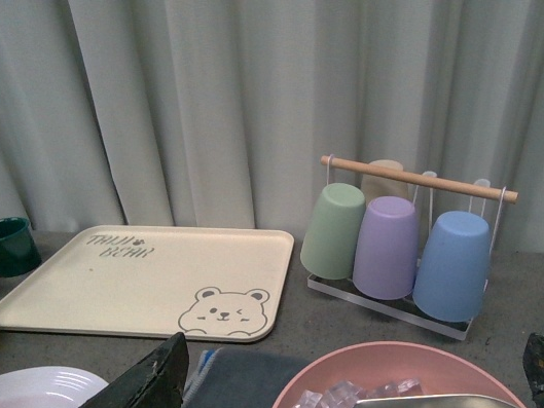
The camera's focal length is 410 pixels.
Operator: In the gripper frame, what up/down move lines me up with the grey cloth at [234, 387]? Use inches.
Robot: The up/down move of the end effector in its own frame that lines it up with the grey cloth at [234, 387] is 10.4 inches down.
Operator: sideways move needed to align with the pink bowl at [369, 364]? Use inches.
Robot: Compared with the fingertips, the pink bowl at [369, 364] sits off to the side by 1.6 inches to the right.
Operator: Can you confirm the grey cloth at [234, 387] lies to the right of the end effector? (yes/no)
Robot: No.
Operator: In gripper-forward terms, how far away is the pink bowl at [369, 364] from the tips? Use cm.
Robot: For the fingertips to be even with the pink bowl at [369, 364], the arm must advance 18.6 centimetres.
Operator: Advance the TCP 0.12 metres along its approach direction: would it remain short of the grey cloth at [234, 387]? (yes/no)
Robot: Yes.
